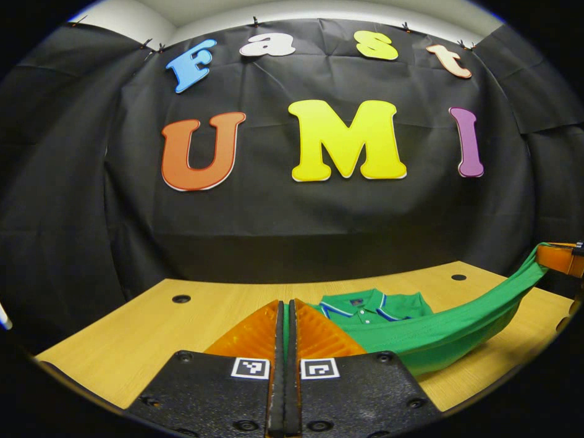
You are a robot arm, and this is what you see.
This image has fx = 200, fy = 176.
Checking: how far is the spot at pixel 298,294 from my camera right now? 491 mm.
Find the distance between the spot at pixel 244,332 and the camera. 94 mm.
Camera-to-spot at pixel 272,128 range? 529 mm.
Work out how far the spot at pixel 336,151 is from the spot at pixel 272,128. 203 mm.
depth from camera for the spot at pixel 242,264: 546 mm.
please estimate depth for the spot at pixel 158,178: 522 mm.
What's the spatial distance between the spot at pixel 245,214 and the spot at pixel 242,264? 167 mm.
